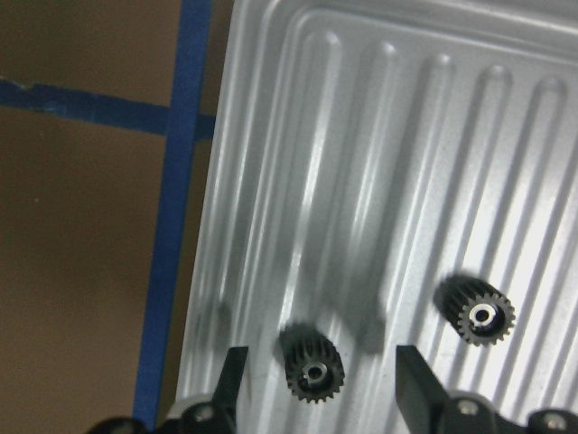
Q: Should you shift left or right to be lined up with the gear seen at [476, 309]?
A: right
